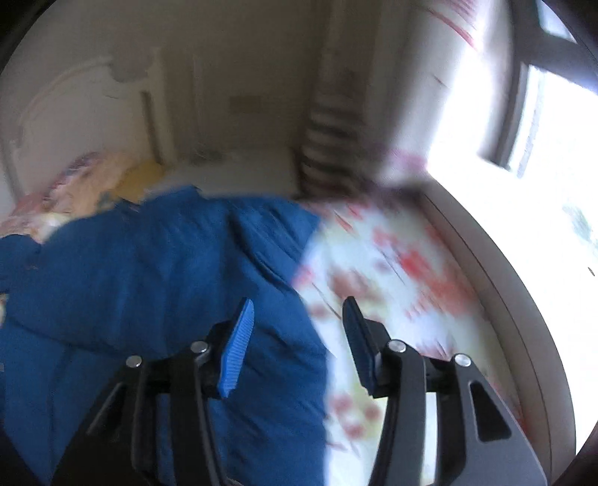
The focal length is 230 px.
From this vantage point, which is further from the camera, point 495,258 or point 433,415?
point 495,258

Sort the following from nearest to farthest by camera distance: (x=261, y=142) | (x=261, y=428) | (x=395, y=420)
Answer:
(x=395, y=420) < (x=261, y=428) < (x=261, y=142)

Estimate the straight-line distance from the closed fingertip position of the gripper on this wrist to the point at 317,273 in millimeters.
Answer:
142

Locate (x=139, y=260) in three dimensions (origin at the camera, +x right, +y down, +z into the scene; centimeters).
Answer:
(-17.4, 1.6, 21.3)

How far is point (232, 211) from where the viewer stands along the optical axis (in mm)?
270

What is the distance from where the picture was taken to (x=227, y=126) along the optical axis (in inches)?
34.92

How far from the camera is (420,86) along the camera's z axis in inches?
9.35

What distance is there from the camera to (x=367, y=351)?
3.04 inches

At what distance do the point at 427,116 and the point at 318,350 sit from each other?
0.348 meters

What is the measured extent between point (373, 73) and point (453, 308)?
51.5 centimetres

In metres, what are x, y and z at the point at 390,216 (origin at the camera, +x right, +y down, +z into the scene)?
(0.151, -0.048, 0.353)

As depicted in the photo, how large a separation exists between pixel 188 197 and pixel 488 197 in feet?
1.675

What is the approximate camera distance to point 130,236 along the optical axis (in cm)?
24.0

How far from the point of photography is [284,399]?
0.141m

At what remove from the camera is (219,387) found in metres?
0.063

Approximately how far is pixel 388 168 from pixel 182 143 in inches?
36.73

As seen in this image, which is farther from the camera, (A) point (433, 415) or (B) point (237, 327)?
(A) point (433, 415)

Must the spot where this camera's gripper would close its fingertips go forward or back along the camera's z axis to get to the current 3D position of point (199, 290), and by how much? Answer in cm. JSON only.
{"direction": "forward", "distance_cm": 6.1}

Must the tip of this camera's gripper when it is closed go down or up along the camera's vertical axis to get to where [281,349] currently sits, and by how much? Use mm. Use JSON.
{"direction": "down", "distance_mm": 43}

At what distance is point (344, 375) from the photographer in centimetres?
18.1

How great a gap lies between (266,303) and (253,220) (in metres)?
0.108

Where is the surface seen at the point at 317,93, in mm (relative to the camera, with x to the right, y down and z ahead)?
(67, -504, 645)

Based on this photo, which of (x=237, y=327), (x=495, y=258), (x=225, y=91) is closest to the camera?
(x=237, y=327)

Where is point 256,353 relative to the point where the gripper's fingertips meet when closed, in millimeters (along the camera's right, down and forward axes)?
(-32, 46, 34)

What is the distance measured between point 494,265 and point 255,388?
29.9 cm

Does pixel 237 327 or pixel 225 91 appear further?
pixel 225 91

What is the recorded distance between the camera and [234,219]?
0.258m
